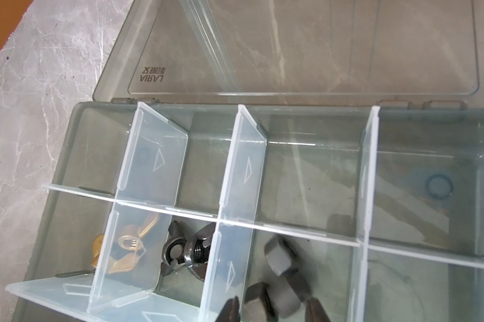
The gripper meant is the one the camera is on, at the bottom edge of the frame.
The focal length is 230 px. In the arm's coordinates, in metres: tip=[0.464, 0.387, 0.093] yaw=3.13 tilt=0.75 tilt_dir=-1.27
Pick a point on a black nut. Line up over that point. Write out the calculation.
Black nut: at (259, 312)
Where the gripper would land: (293, 284)
Error right in the picture ≈ -0.019 m
Error up in the picture ≈ -0.014 m
Picture right, in the arm's axes = (cos(yaw), sin(yaw)) = (cos(3.13), sin(3.13)) = (-1.000, 0.012)
Picture up, in the arm's axes = (-sin(yaw), cos(yaw)) = (-0.012, -1.000)
Move = error right · picture right + error up · picture up = -0.019 · (-1.000, 0.012) + (-0.014) · (-0.012, -1.000) = (0.019, 0.014) m
Goal = tip + move = (0.464, 0.387) + (0.019, 0.014) = (0.483, 0.401) m
Length of the move = √(0.019² + 0.014²) = 0.024 m
Already lined up (within 0.02 m)? 0.024 ≥ 0.02, so no
